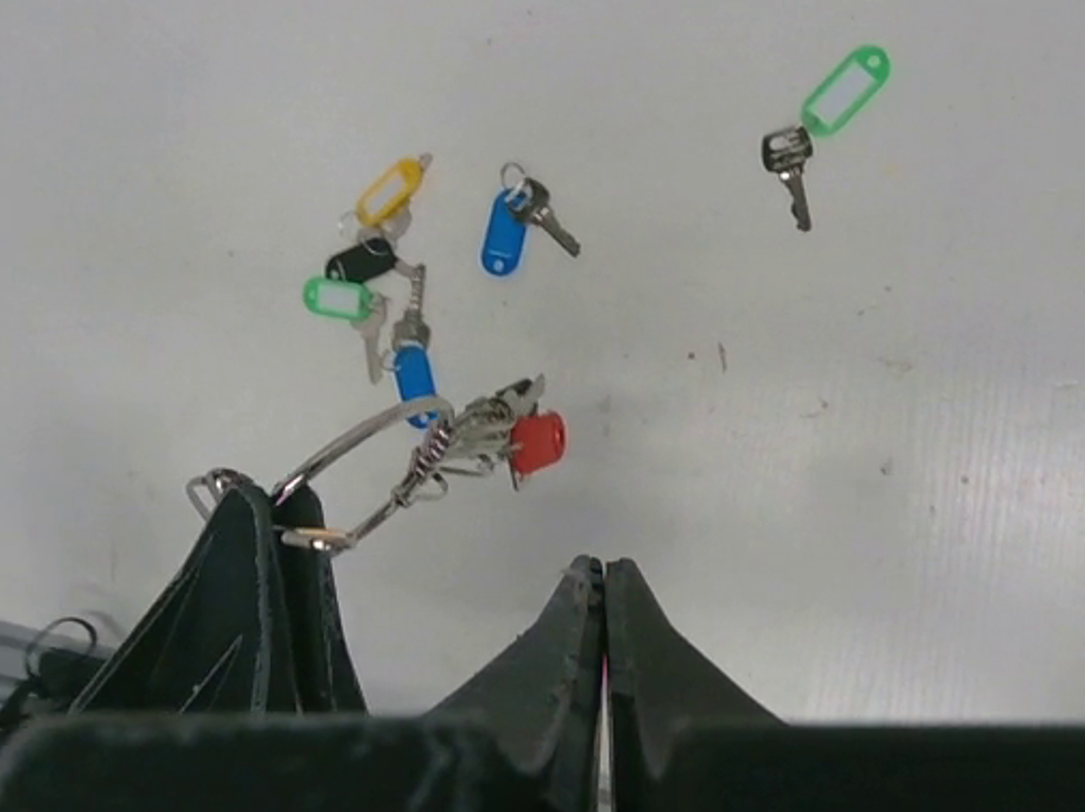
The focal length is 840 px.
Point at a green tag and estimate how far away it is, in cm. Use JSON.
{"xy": [860, 73], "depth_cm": 40.1}
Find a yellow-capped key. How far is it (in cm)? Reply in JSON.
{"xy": [384, 198], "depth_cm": 48.3}
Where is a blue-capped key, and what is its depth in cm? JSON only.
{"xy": [504, 241], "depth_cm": 46.0}
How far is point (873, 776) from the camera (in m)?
0.033
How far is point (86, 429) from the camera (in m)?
0.569
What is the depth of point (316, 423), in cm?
50.9
